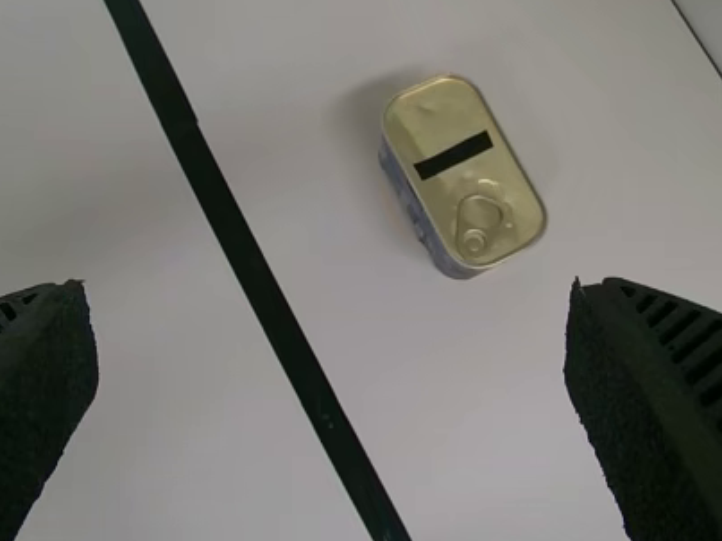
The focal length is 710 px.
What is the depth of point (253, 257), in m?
0.38
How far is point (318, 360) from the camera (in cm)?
37.4
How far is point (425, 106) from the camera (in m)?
0.36
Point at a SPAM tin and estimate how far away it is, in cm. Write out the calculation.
Location: (438, 111)
Opposite edges: (407, 88), (503, 260)
Span in pixels = sqrt((503 - 407)**2 + (260 - 88)**2) = 197 px
Actual span ~ 10.1 cm
Depth = focal length * actual span / span in pixels = 710 * 10.1 / 197 = 36.4 cm
